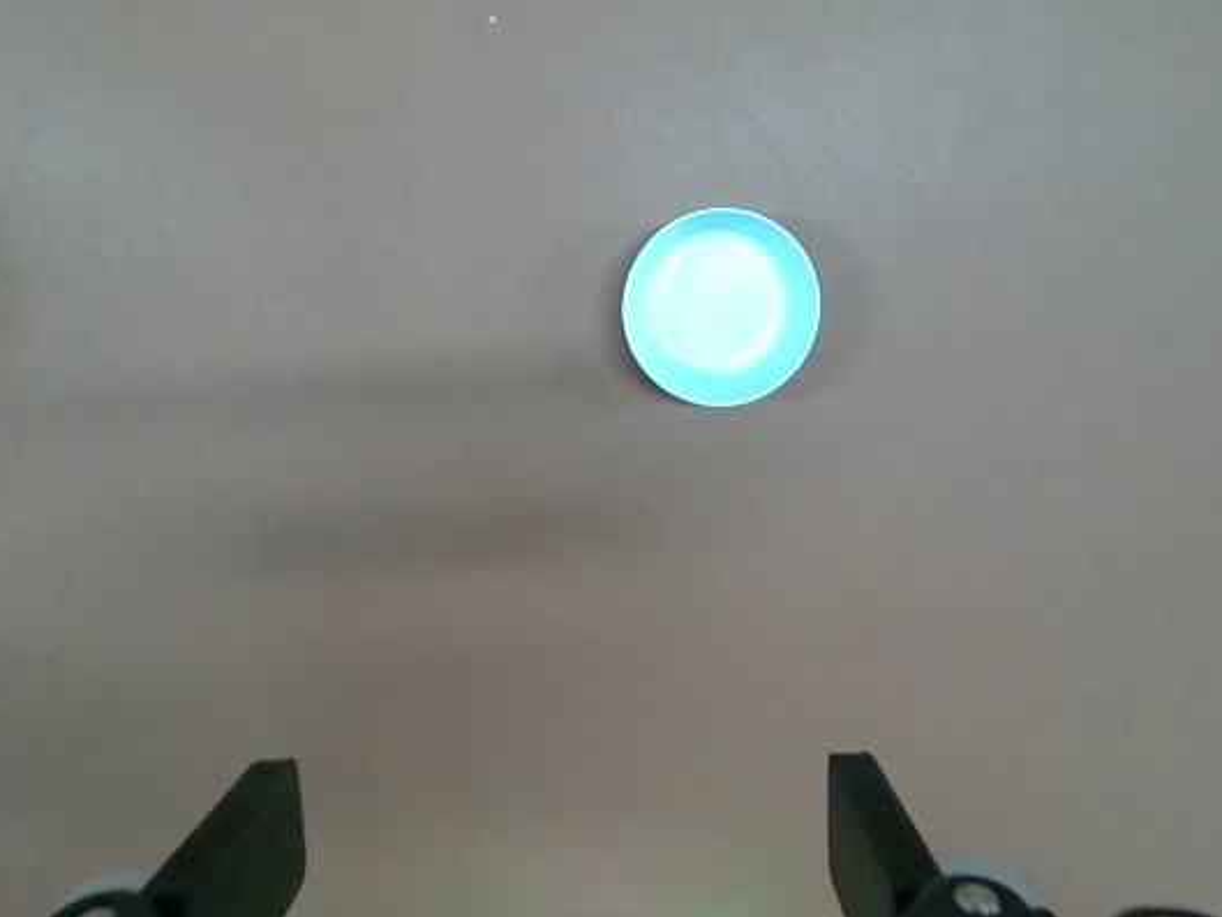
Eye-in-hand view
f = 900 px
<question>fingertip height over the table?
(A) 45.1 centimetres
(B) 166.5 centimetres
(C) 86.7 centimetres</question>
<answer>(A)</answer>
